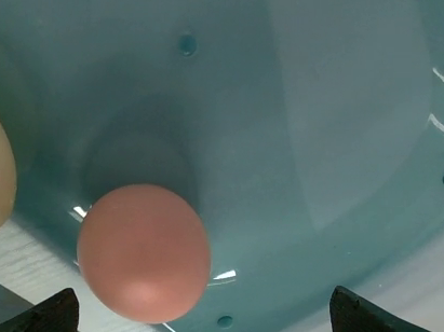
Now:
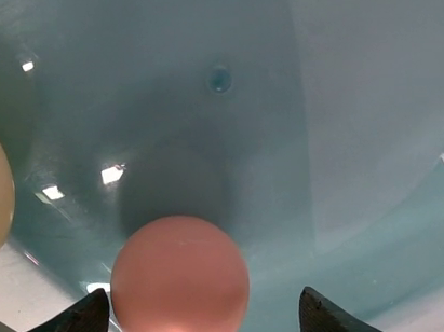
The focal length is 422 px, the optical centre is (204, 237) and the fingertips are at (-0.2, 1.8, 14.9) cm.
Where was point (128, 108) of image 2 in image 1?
[96, 77]
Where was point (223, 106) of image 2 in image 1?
[190, 68]
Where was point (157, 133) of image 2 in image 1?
[124, 98]
